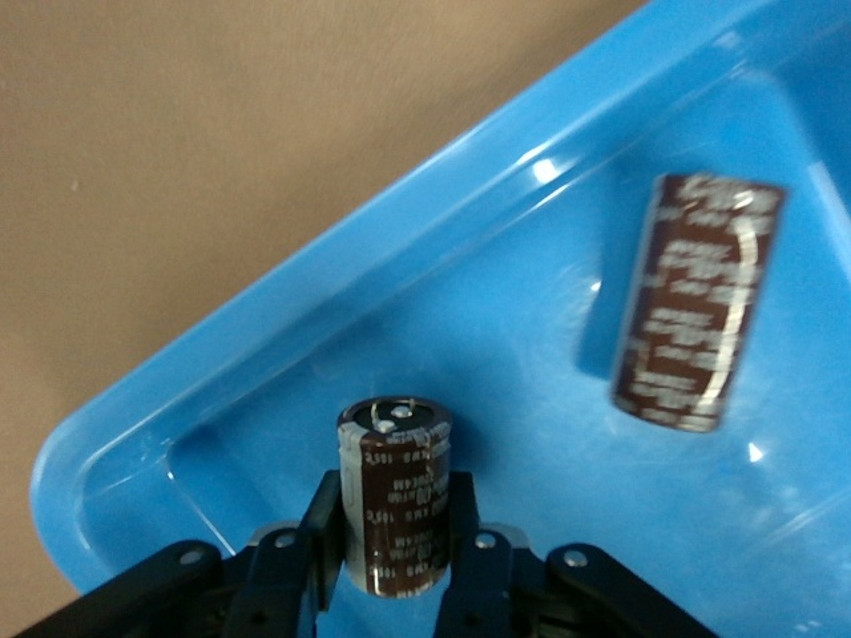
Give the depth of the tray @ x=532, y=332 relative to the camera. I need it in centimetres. About 15.2 cm
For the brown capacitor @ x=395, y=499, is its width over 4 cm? No
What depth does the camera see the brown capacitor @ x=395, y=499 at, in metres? About 0.126 m
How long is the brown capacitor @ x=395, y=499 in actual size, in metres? About 0.052 m
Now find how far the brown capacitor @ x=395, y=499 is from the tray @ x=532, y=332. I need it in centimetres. About 6.2 cm
